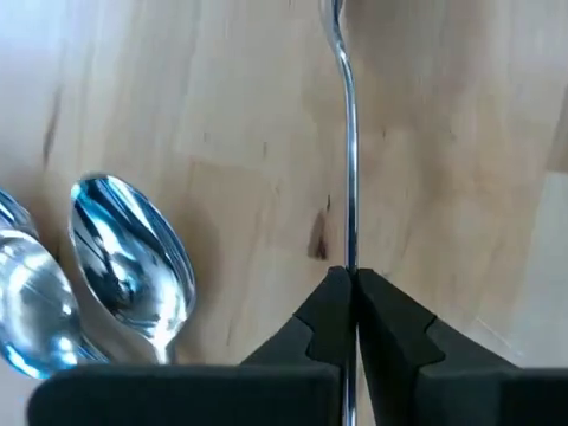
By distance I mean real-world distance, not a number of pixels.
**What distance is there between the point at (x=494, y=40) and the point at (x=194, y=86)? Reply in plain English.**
It comes to 4 in.

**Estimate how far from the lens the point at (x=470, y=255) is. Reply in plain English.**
Around 5 in.

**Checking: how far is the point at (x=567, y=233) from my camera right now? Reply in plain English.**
5 in, roughly.

